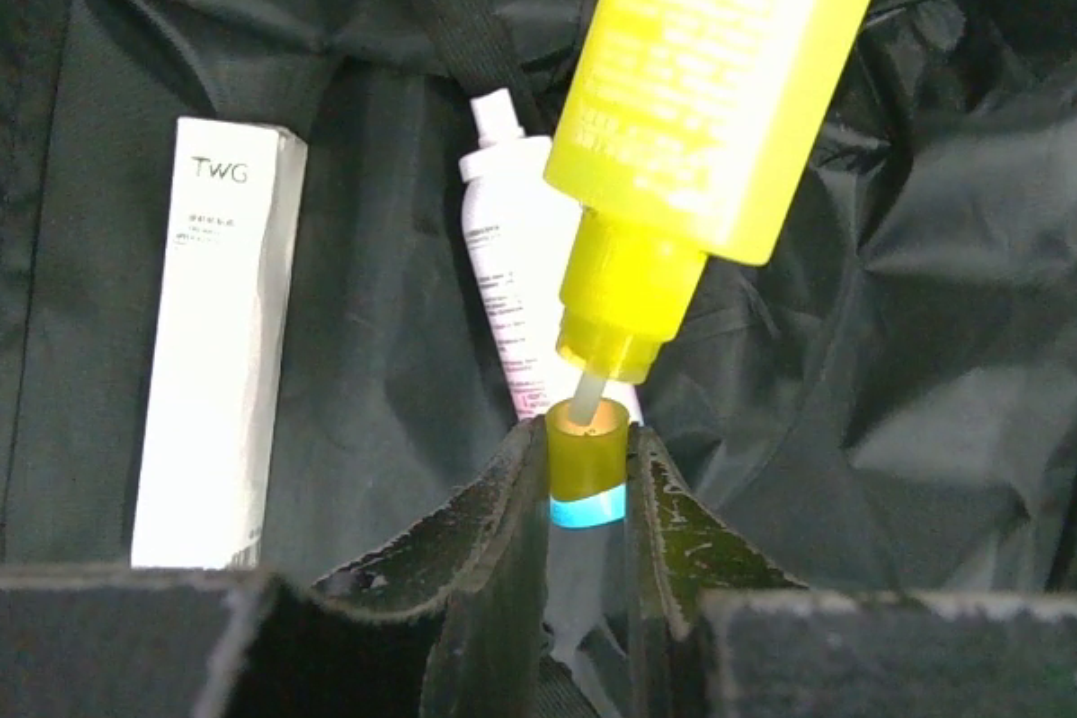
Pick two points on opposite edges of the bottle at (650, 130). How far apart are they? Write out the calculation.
Actual size ~ 3.9 cm
Endpoints: (567, 98), (793, 187)
Apparent size = sqrt((793 - 567)**2 + (187 - 98)**2) = 243 px
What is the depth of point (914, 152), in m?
0.30
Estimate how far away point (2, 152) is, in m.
0.22
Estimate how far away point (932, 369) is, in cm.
30.8
